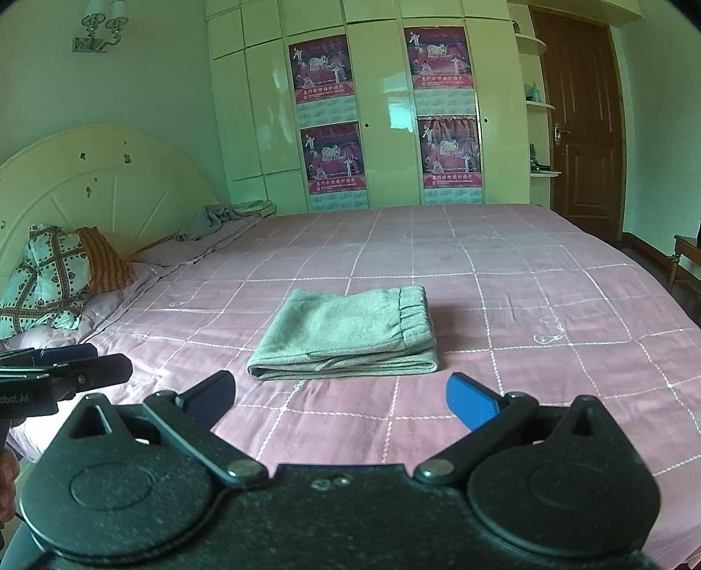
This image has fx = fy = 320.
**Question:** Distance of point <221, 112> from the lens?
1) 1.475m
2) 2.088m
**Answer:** 2

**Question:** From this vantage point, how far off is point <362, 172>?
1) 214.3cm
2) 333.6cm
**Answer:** 1

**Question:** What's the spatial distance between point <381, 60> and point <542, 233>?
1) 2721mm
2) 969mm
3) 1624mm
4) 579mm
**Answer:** 3

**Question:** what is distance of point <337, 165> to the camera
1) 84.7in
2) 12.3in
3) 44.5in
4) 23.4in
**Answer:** 1

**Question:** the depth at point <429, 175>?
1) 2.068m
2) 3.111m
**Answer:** 1

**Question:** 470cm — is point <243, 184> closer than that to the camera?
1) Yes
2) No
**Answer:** 1

